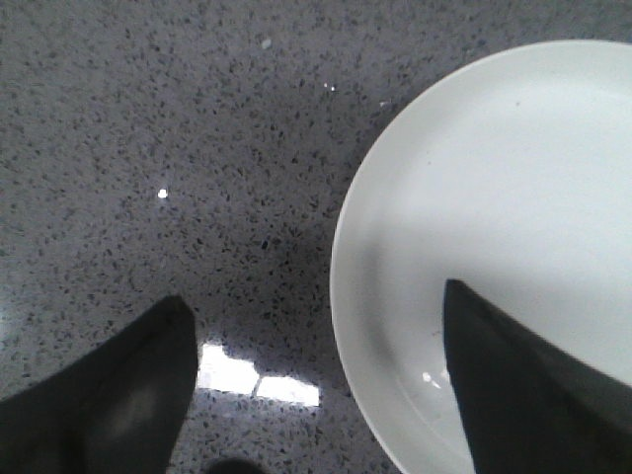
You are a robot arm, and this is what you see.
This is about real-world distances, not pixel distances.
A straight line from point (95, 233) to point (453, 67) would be 0.167 meters long.
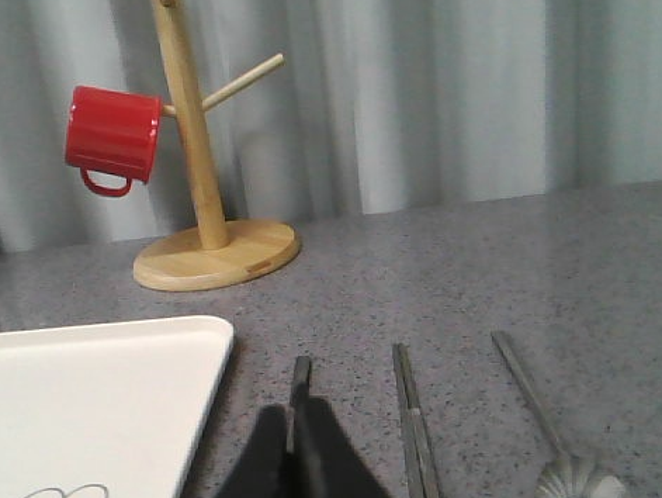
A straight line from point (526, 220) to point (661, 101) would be 0.169 meters long.
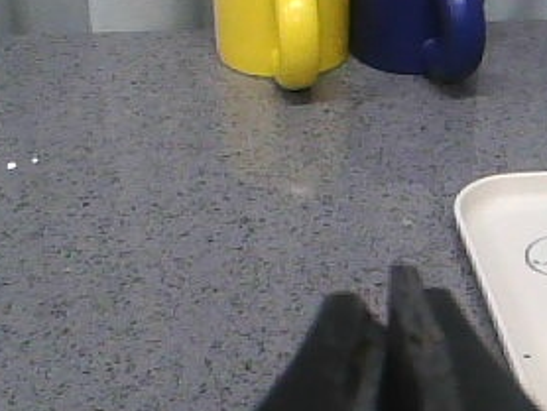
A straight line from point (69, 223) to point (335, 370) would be 0.390 meters long.
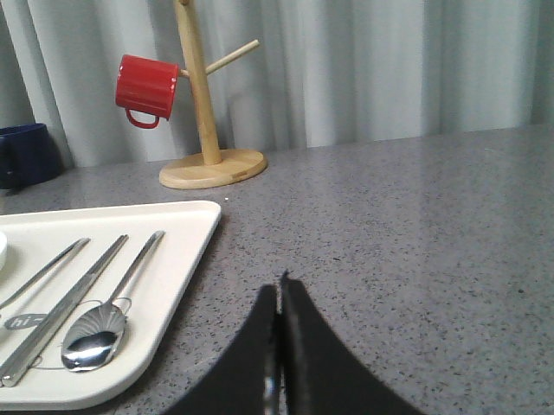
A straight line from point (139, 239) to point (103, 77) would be 0.372 meters long.
